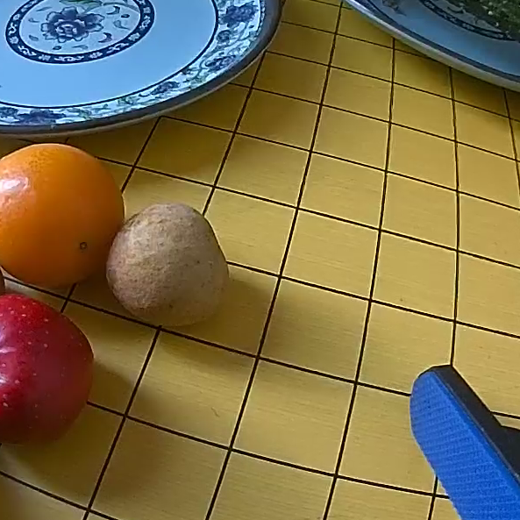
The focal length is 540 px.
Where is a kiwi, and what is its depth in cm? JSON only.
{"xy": [167, 271], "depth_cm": 10.6}
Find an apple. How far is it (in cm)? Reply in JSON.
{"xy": [11, 362], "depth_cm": 8.9}
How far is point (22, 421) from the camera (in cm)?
8.8
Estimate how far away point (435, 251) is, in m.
0.137
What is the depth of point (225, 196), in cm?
14.7
